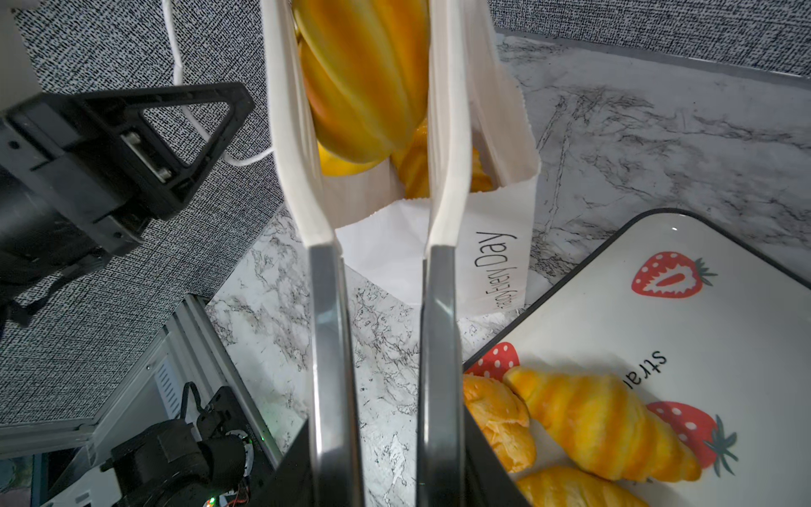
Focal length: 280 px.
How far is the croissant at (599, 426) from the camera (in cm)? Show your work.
Real span ≈ 7.5 cm
Opposite edges: (571, 458), (632, 392)
Apparent span = √((632 − 571)² + (458 − 392)²) = 90 px
Distance = focal length × real span / apparent span = 280 × 7.5 / 90 = 23.3 cm
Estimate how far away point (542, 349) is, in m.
0.314
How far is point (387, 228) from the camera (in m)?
0.142
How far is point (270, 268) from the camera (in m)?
0.515
